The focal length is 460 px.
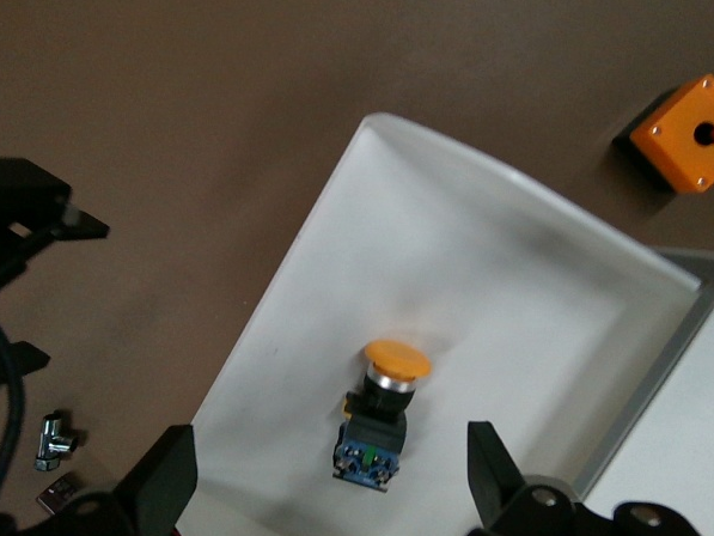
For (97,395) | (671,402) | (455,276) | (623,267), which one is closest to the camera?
(671,402)

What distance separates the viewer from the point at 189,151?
0.485 meters

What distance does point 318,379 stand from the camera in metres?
0.327

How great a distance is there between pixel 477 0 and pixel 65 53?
16.79 inches

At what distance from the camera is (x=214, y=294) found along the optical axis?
0.505 meters

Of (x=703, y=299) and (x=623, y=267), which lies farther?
(x=623, y=267)

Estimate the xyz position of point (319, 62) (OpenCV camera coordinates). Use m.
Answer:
(-0.038, -0.210, 0.470)

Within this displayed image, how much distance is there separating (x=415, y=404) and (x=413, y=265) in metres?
0.107

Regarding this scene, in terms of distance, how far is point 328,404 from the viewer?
0.338m

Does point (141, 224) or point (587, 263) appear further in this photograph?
point (141, 224)

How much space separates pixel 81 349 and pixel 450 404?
0.419 metres

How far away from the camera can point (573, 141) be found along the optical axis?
47.2cm

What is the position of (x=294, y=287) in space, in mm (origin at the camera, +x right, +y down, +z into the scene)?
(-39, 12, 293)

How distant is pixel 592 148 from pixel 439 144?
310mm

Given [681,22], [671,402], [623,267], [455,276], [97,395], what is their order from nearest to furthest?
[671,402] < [623,267] < [455,276] < [681,22] < [97,395]

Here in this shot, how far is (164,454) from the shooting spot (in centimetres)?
12.9

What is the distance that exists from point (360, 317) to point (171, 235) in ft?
0.924

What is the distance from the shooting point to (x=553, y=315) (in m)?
0.282

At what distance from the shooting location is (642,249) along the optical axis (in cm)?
22.9

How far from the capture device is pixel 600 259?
25.4 centimetres

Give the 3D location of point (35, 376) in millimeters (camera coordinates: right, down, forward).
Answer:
(-363, 122, 523)

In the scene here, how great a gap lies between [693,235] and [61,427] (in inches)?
28.46

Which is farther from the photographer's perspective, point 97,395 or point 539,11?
point 97,395
